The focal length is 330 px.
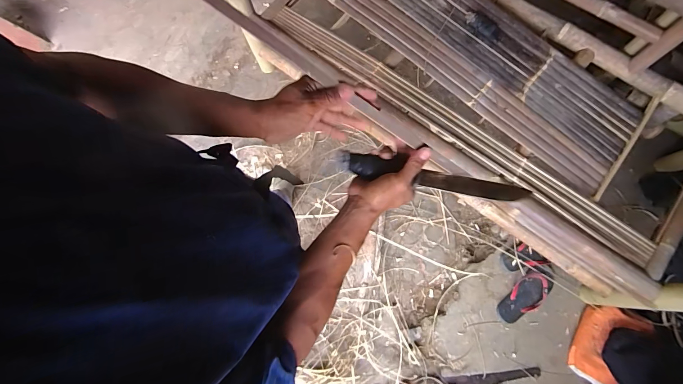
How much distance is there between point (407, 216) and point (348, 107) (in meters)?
0.936

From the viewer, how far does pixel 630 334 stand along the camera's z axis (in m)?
1.041

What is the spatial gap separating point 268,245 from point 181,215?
127 millimetres

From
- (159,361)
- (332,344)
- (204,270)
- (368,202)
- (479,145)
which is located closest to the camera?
(159,361)

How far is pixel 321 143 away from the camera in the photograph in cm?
140.9

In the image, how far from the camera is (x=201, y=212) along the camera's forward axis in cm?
29.2

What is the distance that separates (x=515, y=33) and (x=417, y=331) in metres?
1.081

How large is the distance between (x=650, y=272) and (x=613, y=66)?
66.1 cm

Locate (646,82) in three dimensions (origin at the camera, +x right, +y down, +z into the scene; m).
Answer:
(0.969, -0.346, 1.042)

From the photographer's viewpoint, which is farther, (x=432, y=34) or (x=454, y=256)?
(x=454, y=256)

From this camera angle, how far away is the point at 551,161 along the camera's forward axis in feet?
3.347

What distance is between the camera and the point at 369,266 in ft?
4.023

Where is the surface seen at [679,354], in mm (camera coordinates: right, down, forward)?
(1027, 492, 996)

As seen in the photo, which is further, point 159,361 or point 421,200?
point 421,200

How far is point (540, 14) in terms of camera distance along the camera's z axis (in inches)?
44.38

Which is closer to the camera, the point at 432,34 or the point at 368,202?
the point at 368,202

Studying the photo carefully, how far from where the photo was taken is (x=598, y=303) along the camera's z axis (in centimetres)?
111.2

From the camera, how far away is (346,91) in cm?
41.6

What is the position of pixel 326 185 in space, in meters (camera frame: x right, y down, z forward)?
(-0.060, -0.027, 1.345)

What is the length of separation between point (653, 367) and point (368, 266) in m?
0.913

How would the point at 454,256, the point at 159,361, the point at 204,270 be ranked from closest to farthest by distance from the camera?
1. the point at 159,361
2. the point at 204,270
3. the point at 454,256

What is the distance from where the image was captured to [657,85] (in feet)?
3.418

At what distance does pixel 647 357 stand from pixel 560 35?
106.6 centimetres
